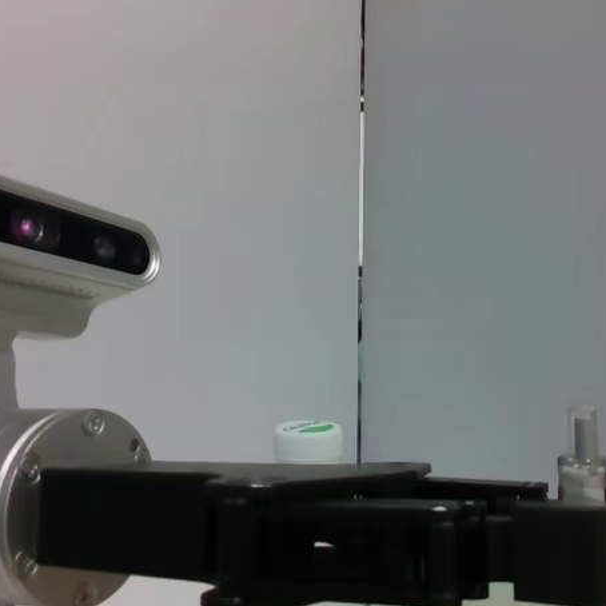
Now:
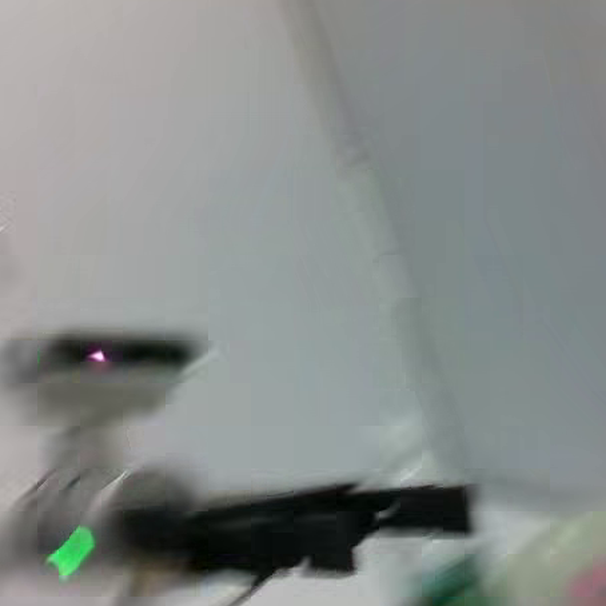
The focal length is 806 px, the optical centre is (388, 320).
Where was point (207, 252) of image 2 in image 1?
[179, 143]
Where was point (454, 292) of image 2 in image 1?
[442, 271]
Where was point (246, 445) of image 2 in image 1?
[162, 370]
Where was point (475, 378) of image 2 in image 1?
[436, 371]
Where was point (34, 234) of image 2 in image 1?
out of view
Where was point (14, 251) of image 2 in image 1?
out of view
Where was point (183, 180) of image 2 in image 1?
[175, 53]
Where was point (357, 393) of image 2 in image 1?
[301, 347]
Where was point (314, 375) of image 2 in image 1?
[260, 315]
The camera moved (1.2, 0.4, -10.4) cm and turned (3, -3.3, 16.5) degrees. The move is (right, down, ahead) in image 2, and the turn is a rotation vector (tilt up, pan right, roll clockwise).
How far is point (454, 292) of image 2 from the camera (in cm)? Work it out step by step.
Same point in image 1: (442, 271)
Lens distortion: small
With the camera's turn undone = (442, 271) rotated by (-3, 3.3, -16.5) degrees = (478, 293)
Disparity in x = 478 - 454 = 24 px
Pixels from centre = 478 - 388 = 90 px
Depth = (focal length * move right - pixels from centre * move ahead) / disparity = (806 * 1.2 - 90 * (-10.4)) / 24 = (967.2 - (-936)) / 24 = 1903.2 / 24 = 79.3 cm
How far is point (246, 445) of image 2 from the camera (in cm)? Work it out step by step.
Same point in image 1: (162, 370)
Lens distortion: small
With the camera's turn undone = (162, 370) rotated by (-3, 3.3, -16.5) degrees = (239, 466)
Disparity in y = 466 - 445 = 21 px
Pixels from centre = 466 - 320 = 146 px
Depth = (focal length * move down - pixels from centre * move ahead) / disparity = (806 * 0.4 - 146 * (-10.4)) / 21 = (322.4 - (-1518.4)) / 21 = 1840.8 / 21 = 87.7 cm
